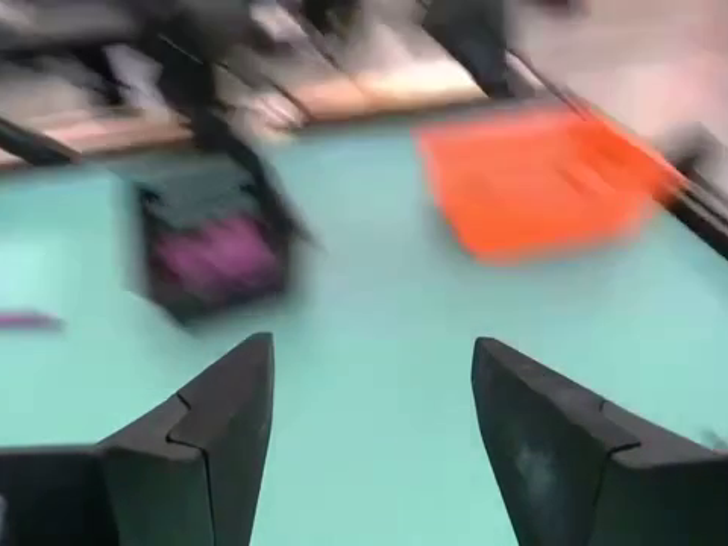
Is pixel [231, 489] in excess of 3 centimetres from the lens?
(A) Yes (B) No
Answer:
(A) Yes
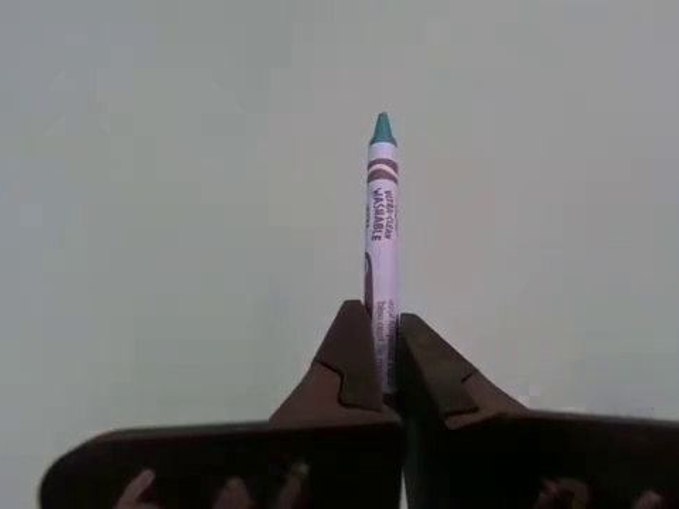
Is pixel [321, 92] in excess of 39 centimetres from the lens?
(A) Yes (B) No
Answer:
(B) No
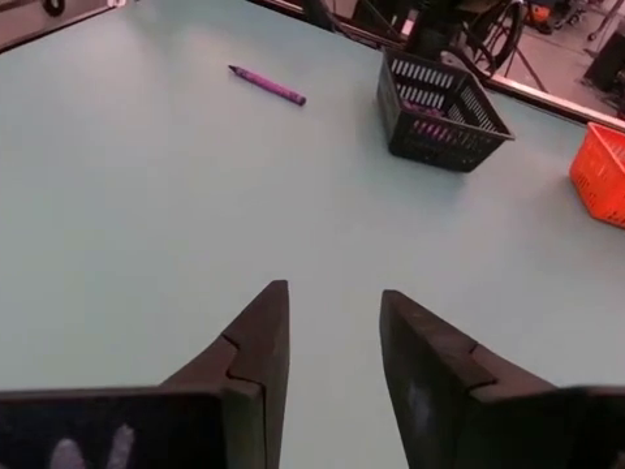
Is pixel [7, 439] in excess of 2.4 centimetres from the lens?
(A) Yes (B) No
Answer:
(A) Yes
